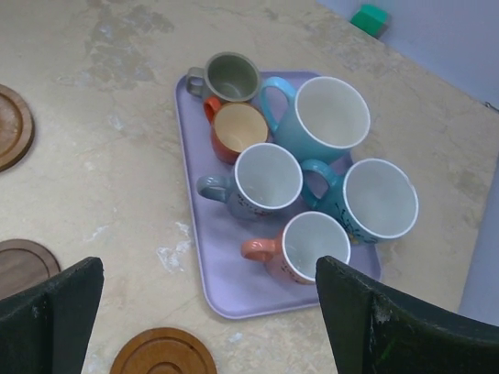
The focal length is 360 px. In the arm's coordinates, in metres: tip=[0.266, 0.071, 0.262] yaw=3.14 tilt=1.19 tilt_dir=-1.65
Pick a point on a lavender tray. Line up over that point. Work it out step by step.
Lavender tray: at (240, 291)
Going straight down, the gripper lands at: (165, 306)
Gap right in the image ≈ 0.082 m
Gap up in the image ≈ 0.017 m
Image right, in the arm's axes = (cos(yaw), sin(yaw)) = (cos(3.14), sin(3.14)) = (-1.000, 0.002)
Image up, in the arm's axes = (-sin(yaw), cos(yaw)) = (-0.002, -1.000)
Move = gap right · image right + gap up · image up = 0.082 · (-1.000, 0.002) + 0.017 · (-0.002, -1.000) = (-0.082, -0.017) m
Target = tip + move = (0.266, 0.071) + (-0.082, -0.017) = (0.184, 0.054) m
Length of the move = √((-0.082)² + (-0.017)²) = 0.084 m
Lined up before moving (within 0.02 m)? 0.084 ≥ 0.02, so no
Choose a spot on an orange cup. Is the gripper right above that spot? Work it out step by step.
Orange cup: at (238, 126)
Going straight down, the gripper lands at: (165, 306)
Gap right in the image ≈ 0.070 m
Gap up in the image ≈ 0.191 m
Image right, in the arm's axes = (cos(yaw), sin(yaw)) = (cos(3.14), sin(3.14)) = (-1.000, 0.002)
Image up, in the arm's axes = (-sin(yaw), cos(yaw)) = (-0.002, -1.000)
Move = gap right · image right + gap up · image up = 0.070 · (-1.000, 0.002) + 0.191 · (-0.002, -1.000) = (-0.070, -0.191) m
Target = tip + move = (0.266, 0.071) + (-0.070, -0.191) = (0.196, -0.120) m
Length of the move = √((-0.070)² + (-0.191)²) = 0.203 m
Lined up (within 0.02 m)? 0.203 ≥ 0.02, so no
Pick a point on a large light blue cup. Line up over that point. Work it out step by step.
Large light blue cup: at (325, 123)
Going straight down, the gripper lands at: (165, 306)
Gap right in the image ≈ 0.168 m
Gap up in the image ≈ 0.199 m
Image right, in the arm's axes = (cos(yaw), sin(yaw)) = (cos(3.14), sin(3.14)) = (-1.000, 0.002)
Image up, in the arm's axes = (-sin(yaw), cos(yaw)) = (-0.002, -1.000)
Move = gap right · image right + gap up · image up = 0.168 · (-1.000, 0.002) + 0.199 · (-0.002, -1.000) = (-0.168, -0.199) m
Target = tip + move = (0.266, 0.071) + (-0.168, -0.199) = (0.098, -0.128) m
Length of the move = √((-0.168)² + (-0.199)²) = 0.260 m
Lined up before moving (within 0.02 m)? 0.260 ≥ 0.02, so no
